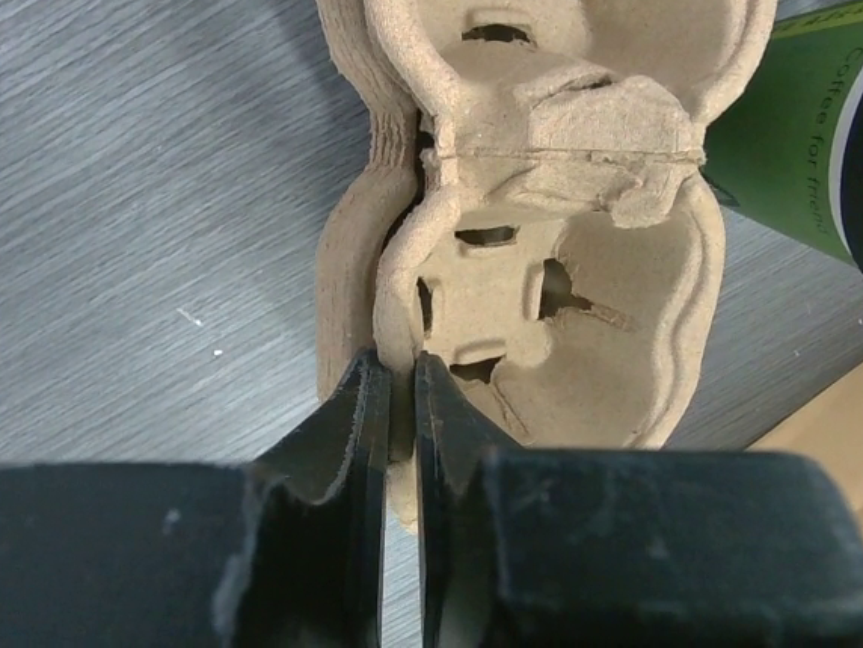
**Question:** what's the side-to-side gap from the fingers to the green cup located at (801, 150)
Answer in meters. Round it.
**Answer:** Roughly 0.11 meters right.

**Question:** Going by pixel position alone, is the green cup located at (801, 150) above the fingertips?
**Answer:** Yes.

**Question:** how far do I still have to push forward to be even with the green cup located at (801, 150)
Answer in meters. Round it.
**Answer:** 0.04 meters more.

